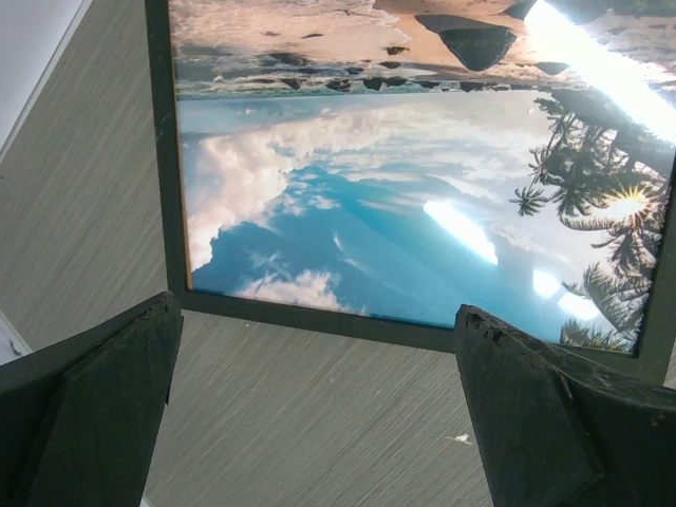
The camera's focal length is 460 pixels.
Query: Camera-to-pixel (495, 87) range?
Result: approx. 37.3 centimeters
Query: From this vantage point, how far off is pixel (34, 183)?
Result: approx. 54.9 centimeters
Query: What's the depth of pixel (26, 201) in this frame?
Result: approx. 55.3 centimeters
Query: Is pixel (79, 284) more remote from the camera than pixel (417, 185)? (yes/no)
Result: yes
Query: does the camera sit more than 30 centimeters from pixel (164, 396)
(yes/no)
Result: no
